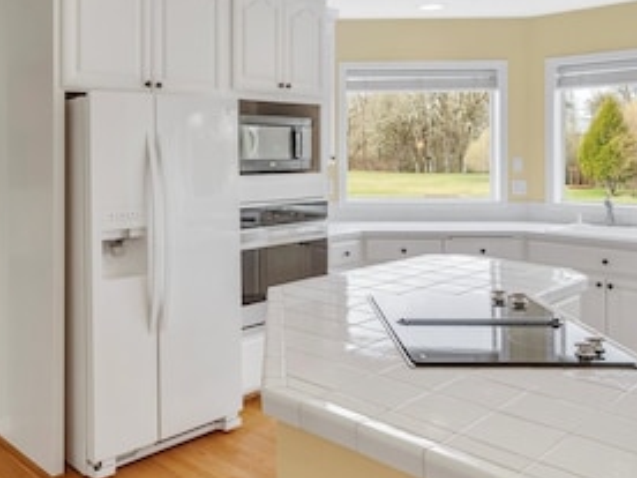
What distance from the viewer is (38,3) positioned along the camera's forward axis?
8.79 feet

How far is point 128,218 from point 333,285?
105 centimetres

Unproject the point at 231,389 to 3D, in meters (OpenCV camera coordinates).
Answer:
(-0.44, 0.72, 3.40)

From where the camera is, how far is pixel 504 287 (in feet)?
7.65

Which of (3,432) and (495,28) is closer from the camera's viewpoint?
(3,432)

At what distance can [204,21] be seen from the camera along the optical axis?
10.5 ft

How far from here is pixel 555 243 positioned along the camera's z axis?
432cm

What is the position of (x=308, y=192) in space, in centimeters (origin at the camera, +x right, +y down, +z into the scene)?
(-7, -28, 389)

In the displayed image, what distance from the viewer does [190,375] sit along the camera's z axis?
3205mm

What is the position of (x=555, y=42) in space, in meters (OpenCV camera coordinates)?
(1.67, -1.41, 4.77)

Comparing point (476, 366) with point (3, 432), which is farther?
point (3, 432)

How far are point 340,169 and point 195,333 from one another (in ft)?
7.12

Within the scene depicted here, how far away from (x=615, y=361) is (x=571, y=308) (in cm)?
110

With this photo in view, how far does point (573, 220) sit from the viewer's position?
483cm

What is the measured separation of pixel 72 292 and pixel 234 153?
3.24ft

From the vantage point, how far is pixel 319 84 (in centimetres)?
394

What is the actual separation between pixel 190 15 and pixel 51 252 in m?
1.30

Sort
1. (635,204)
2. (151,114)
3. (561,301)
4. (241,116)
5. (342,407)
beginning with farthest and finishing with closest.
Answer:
1. (635,204)
2. (241,116)
3. (151,114)
4. (561,301)
5. (342,407)

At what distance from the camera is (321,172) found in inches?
158

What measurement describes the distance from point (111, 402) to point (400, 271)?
1.35m

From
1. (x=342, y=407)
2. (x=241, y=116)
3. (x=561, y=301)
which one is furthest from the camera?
(x=241, y=116)

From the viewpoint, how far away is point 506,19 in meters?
4.85

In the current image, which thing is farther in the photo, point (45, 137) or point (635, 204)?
point (635, 204)
